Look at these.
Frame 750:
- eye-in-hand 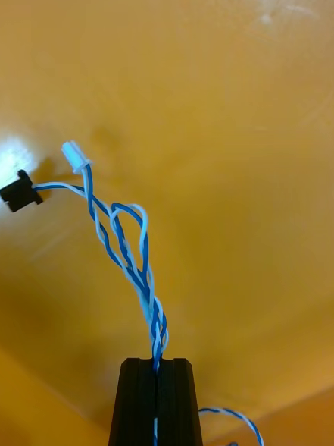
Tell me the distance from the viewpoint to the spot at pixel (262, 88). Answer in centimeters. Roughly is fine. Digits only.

9

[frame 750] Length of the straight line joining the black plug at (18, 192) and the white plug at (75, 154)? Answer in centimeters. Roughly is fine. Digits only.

2

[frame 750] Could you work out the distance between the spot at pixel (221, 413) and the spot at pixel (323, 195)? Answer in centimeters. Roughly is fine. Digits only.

12

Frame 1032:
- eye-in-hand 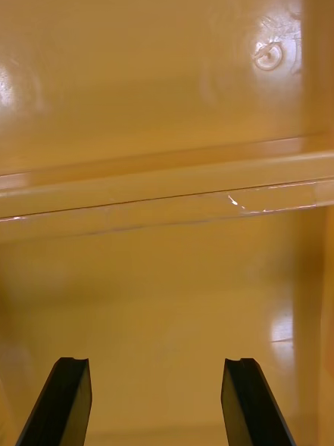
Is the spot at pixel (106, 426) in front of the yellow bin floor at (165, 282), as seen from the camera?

no

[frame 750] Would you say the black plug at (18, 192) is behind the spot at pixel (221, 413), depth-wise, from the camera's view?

no

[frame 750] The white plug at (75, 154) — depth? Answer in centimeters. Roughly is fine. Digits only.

9

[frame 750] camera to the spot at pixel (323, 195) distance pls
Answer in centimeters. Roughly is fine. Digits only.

10

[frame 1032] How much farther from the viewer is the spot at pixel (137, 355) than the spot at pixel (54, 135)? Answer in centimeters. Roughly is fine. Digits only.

6

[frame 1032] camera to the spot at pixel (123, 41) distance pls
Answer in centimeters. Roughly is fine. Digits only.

20

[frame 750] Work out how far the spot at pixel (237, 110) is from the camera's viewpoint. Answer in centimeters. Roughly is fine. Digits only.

9

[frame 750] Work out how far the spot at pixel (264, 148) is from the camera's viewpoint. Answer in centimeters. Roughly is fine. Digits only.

10

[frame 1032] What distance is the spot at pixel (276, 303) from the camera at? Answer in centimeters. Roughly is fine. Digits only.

26

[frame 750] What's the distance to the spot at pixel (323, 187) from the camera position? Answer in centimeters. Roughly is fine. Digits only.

10

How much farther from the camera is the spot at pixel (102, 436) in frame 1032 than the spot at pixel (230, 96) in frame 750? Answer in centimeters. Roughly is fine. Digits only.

21

